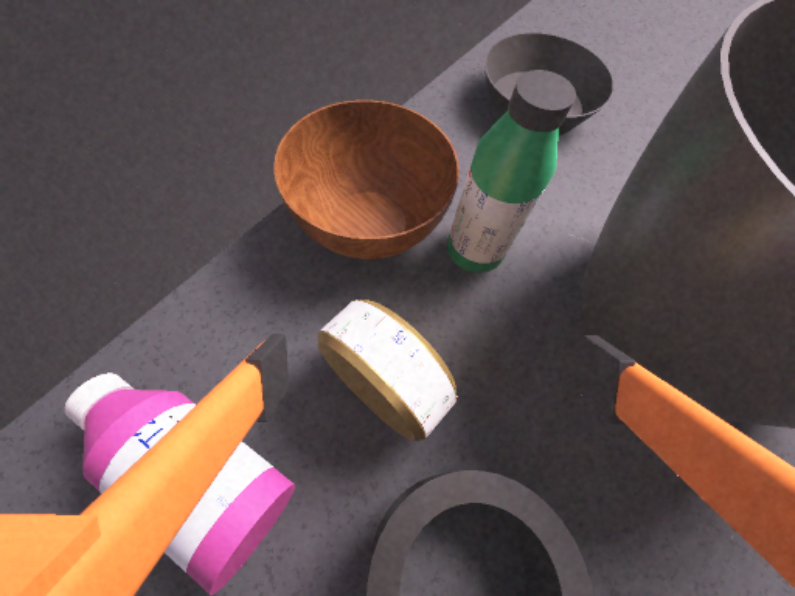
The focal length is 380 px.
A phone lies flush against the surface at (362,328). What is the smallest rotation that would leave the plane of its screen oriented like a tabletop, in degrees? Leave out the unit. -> 24
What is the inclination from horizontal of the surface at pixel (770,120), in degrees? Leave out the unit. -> 82
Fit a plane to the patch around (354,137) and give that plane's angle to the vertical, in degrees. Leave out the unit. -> 20
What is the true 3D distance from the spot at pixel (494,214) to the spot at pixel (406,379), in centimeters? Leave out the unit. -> 12.3
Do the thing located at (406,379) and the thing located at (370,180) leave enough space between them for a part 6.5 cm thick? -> No.
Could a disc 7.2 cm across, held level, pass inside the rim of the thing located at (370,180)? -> Yes.
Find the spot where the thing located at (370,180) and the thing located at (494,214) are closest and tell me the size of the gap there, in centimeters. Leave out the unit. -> 0.5
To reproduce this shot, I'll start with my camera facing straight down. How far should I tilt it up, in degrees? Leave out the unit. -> 26
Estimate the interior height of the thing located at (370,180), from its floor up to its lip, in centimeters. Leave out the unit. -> 6.5
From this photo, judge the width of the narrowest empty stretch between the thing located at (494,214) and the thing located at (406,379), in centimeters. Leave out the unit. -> 9.5
